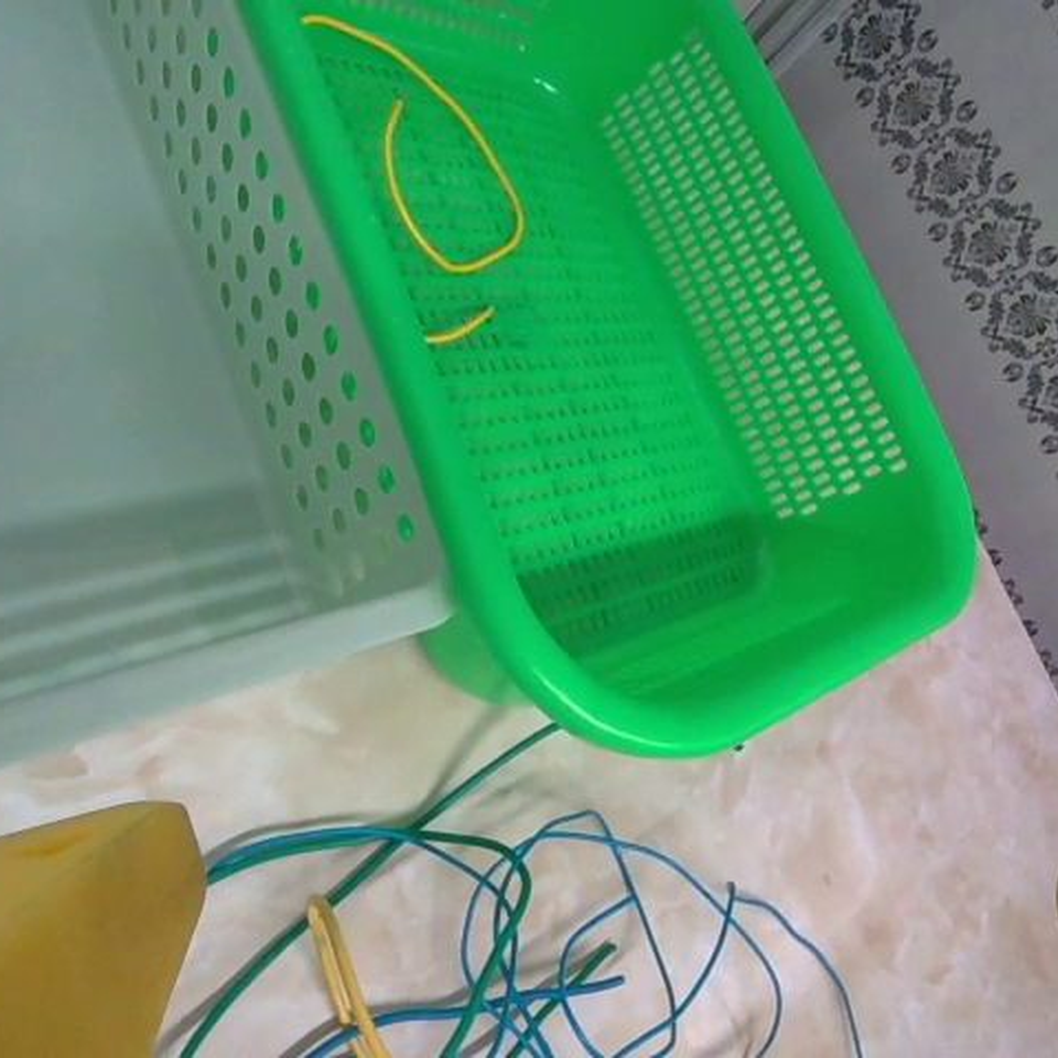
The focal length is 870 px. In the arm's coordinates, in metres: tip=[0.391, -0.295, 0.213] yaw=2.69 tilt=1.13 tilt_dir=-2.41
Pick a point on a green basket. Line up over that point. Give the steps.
Green basket: at (695, 486)
Spot straight below the gripper: (166, 962)
Error right in the picture ≈ 0.179 m
Error up in the picture ≈ 0.217 m
Picture right, in the arm's axes = (cos(yaw), sin(yaw)) = (cos(2.69), sin(2.69)) = (-0.900, 0.436)
Picture up, in the arm's axes = (-sin(yaw), cos(yaw)) = (-0.436, -0.900)
Move = error right × picture right + error up × picture up = 0.179 × (-0.900, 0.436) + 0.217 × (-0.436, -0.900) = (-0.256, -0.117) m
New position = tip + move = (0.391, -0.295) + (-0.256, -0.117) = (0.135, -0.412) m
Distance to move = √((-0.256)² + (-0.117)²) = 0.281 m
Lined up before the move (within 0.02 m)? 0.281 ≥ 0.02, so no
